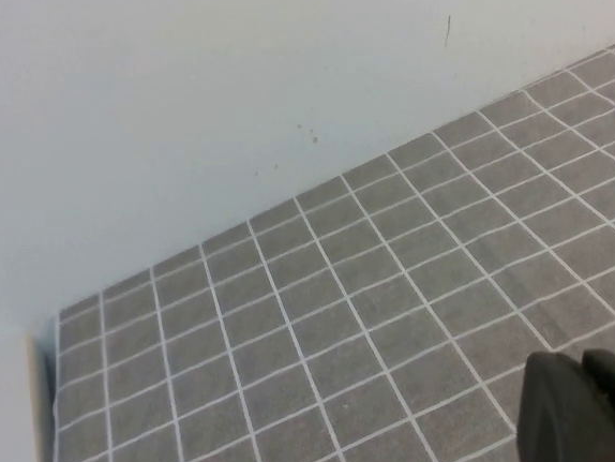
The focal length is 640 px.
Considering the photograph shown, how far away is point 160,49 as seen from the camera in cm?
49.8

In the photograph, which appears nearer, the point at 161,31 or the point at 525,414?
the point at 525,414

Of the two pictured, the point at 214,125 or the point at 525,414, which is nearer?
the point at 525,414

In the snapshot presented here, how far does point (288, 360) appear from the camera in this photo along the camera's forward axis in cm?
47.7

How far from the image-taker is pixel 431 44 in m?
0.593

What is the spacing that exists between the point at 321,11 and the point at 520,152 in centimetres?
22.0

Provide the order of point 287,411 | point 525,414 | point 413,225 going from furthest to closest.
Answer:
point 413,225 > point 287,411 > point 525,414

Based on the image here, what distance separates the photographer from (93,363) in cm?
53.7

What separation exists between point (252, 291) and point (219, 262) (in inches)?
2.38

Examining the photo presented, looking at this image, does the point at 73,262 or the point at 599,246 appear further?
the point at 73,262

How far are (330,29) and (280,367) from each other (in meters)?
0.280

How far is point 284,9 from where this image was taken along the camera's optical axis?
517 millimetres

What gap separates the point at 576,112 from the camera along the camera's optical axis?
2.015ft

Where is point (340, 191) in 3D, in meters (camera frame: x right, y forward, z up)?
(0.032, 0.625, 0.038)

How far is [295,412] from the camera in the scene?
441 millimetres

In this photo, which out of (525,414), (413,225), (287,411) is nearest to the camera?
(525,414)

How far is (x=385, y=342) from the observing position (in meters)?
0.464

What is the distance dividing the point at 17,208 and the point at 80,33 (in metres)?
0.157

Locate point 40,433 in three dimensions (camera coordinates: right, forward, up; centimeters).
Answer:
(-20.8, 51.0, -15.8)

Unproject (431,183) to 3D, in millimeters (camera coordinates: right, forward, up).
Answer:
(114, 593, 43)

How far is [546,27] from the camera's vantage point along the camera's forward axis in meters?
0.634

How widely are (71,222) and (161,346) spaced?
0.135 m

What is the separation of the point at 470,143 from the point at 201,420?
35.9cm
